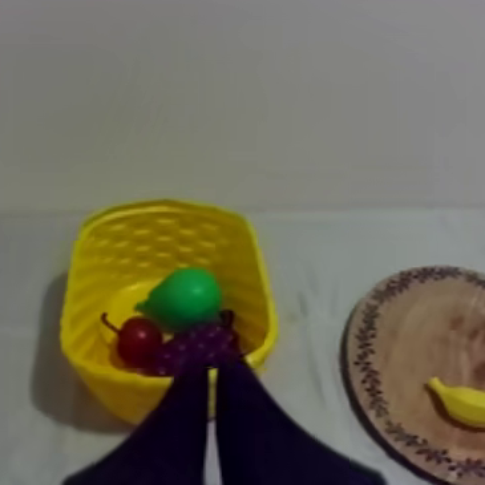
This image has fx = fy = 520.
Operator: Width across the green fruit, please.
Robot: 2.9 in.
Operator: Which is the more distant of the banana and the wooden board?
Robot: The wooden board.
